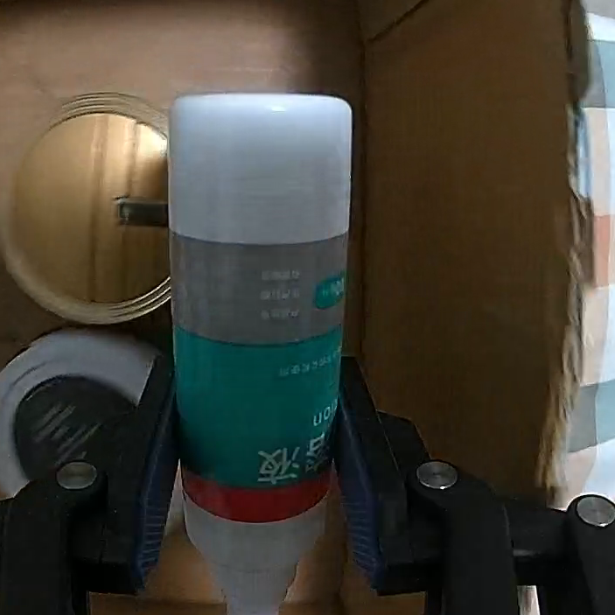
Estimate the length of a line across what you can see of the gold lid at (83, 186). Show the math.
Physical span ≈ 6.7 cm
Edge pixels: (82, 95), (86, 325)
Span in the image = sqrt((86 - 82)^2 + (325 - 95)^2) = 230 px
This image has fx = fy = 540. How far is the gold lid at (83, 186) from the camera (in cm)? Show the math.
Depth = focal length * physical span / span in the image = 540 * 6.7 / 230 = 15.7 cm
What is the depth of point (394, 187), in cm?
15.5
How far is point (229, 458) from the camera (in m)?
0.095
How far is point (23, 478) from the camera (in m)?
0.157
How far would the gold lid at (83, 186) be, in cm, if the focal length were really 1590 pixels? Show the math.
Depth = focal length * physical span / span in the image = 1590 * 6.7 / 230 = 46.3 cm
